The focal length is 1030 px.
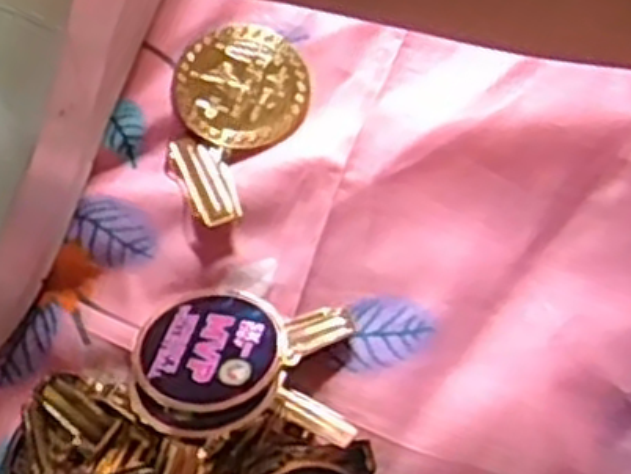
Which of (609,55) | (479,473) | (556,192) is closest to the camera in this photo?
(609,55)

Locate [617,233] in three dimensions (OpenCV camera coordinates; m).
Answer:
(0.105, -0.001, 0.367)

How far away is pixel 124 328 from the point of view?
356mm

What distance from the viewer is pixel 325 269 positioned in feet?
1.194

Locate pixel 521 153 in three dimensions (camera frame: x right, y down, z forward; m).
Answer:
(0.072, -0.029, 0.368)

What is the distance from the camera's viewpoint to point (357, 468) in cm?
33.0

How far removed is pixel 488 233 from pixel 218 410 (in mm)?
114

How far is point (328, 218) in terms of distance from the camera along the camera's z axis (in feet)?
1.201

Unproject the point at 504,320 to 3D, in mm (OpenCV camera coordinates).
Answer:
(64, 29, 357)

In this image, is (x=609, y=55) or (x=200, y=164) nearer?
(x=609, y=55)

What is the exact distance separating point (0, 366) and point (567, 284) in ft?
0.648

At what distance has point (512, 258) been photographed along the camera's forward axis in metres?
0.365

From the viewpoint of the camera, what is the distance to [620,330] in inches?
14.01

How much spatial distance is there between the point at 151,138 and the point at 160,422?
113 mm

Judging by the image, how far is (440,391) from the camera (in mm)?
345

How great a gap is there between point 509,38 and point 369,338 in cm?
11.1

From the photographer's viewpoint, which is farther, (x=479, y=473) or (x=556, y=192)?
(x=556, y=192)

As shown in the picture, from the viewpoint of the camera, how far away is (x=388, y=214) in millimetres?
365

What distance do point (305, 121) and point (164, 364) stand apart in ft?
0.354

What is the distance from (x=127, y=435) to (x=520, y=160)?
16.5 centimetres

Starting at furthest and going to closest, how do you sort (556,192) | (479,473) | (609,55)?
(556,192), (479,473), (609,55)

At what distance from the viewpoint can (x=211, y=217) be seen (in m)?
0.368
